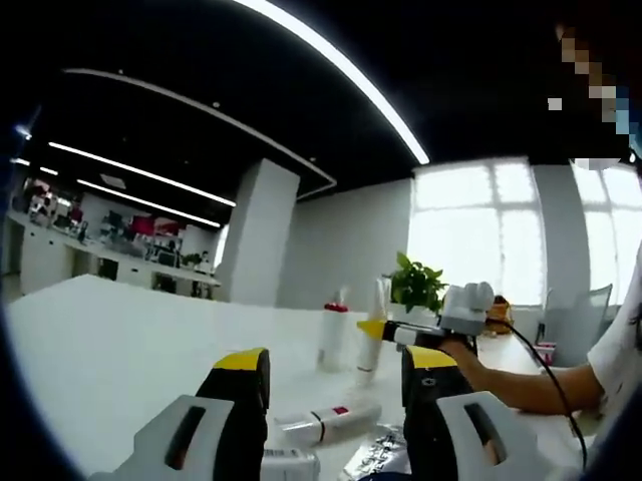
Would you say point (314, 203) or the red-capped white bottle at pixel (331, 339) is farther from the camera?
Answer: Point (314, 203)
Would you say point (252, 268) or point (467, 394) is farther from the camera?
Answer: Point (252, 268)
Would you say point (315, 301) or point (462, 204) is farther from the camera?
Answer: Point (315, 301)
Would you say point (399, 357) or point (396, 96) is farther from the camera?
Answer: Point (396, 96)
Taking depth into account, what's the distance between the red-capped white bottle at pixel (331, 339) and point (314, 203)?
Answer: Roughly 3.87 meters
